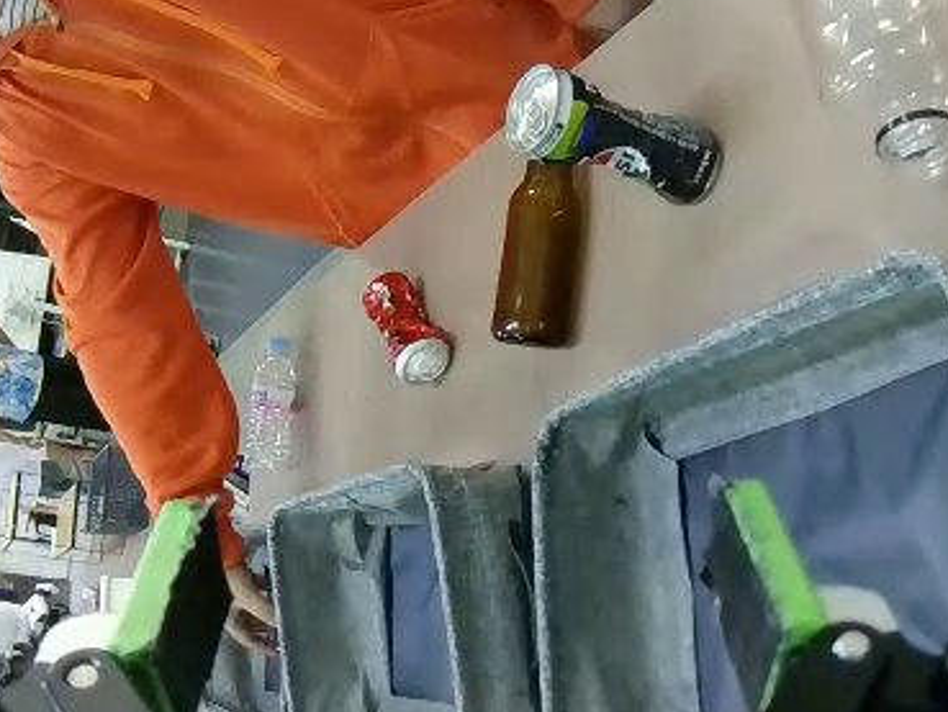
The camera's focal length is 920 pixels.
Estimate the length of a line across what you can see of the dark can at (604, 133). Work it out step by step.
Actual size ~ 13.9 cm
Endpoints: (509, 101), (717, 171)
Apparent size = sqrt((717 - 509)**2 + (171 - 101)**2) = 219 px
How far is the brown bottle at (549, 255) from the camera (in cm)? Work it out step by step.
Actual size ~ 5.7 cm
Endpoints: (503, 249), (580, 259)
Apparent size = sqrt((580 - 503)**2 + (259 - 249)**2) = 78 px
Depth = focal length * actual size / apparent size = 920 * 5.7 / 78 = 67.2 cm
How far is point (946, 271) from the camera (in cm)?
32.7
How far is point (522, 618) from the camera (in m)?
0.582
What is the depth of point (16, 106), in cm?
83.1
